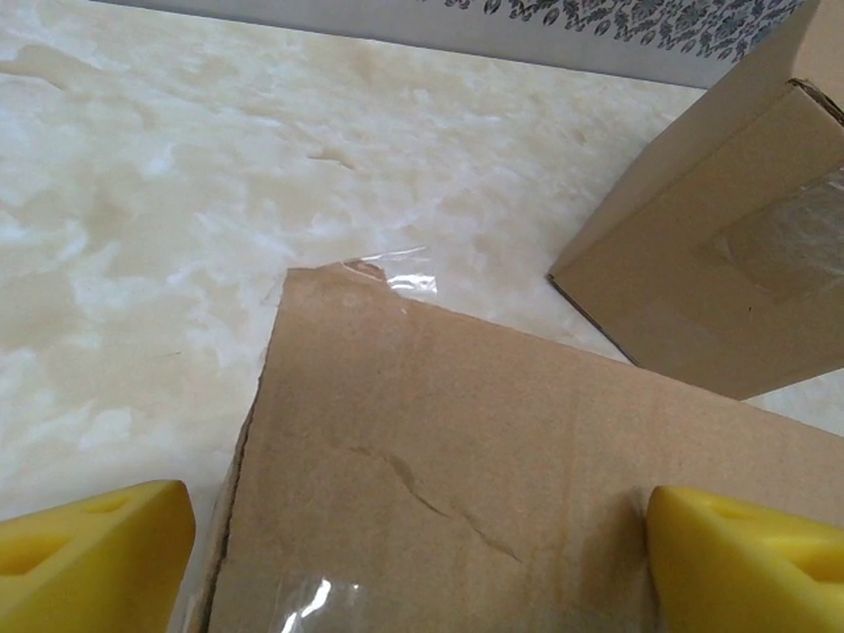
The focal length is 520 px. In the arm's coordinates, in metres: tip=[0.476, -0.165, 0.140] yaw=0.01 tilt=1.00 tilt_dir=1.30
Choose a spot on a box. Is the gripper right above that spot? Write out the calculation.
Box: pixel (503, 462)
Spot straight below the gripper: (417, 510)
Error right in the image: about 0.013 m
Error up in the image: about 0.008 m
Image right, in the arm's axes = (cos(yaw), sin(yaw)) = (cos(0.01), sin(0.01)) = (1.000, 0.010)
Image up, in the arm's axes = (-sin(yaw), cos(yaw)) = (-0.010, 1.000)
Move = error right * image right + error up * image up = 0.013 * (1.000, 0.010) + 0.008 * (-0.010, 1.000) = (0.013, 0.008) m
Goal = tip + move = (0.476, -0.165) + (0.013, 0.008) = (0.489, -0.157) m
Distance to move = sqrt(0.013^2 + 0.008^2) = 0.015 m
Lined up (within 0.02 m)? 0.015 < 0.02, so yes
